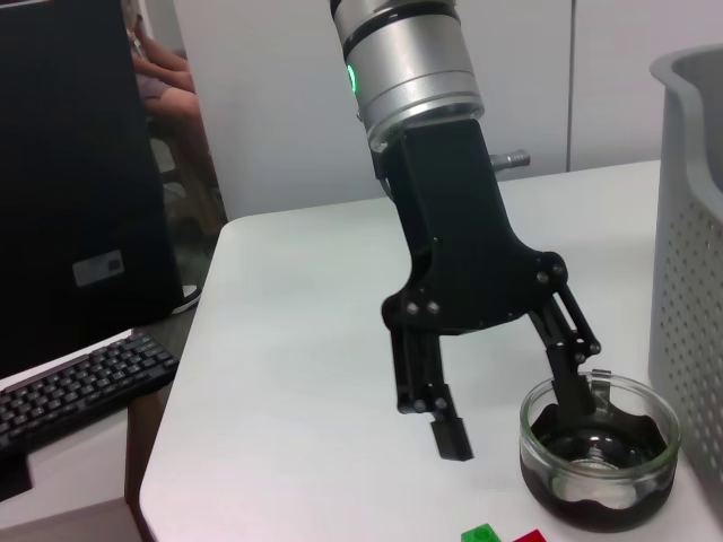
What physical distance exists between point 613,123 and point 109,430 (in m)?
0.642

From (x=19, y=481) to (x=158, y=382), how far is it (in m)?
0.170

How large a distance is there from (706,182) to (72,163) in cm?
54.4

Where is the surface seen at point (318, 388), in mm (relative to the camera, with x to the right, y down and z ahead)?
(-33, 76, 456)

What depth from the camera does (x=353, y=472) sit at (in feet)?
1.267

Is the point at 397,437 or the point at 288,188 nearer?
the point at 397,437

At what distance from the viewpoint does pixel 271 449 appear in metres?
0.411

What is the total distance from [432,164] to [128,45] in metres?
0.435

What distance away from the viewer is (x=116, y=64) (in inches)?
24.38

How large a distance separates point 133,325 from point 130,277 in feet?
0.215

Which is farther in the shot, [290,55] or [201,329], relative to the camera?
[290,55]

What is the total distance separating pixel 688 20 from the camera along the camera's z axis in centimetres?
68.6

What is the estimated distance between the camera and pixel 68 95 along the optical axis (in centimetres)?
60.9

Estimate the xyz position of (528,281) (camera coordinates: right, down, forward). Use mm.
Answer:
(68, 3, 289)

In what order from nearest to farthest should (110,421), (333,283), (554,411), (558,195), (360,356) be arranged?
(554,411) → (360,356) → (333,283) → (558,195) → (110,421)

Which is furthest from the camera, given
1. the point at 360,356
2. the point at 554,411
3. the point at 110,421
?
the point at 110,421

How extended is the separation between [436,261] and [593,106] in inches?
20.40

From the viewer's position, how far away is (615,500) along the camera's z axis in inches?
12.47

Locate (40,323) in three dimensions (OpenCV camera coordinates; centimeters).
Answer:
(-33.3, 4.9, 70.1)

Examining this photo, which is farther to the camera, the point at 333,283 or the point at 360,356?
the point at 333,283

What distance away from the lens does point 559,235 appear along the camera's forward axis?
0.598m

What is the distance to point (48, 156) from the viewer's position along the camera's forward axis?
0.624 metres

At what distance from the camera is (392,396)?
43.9 cm
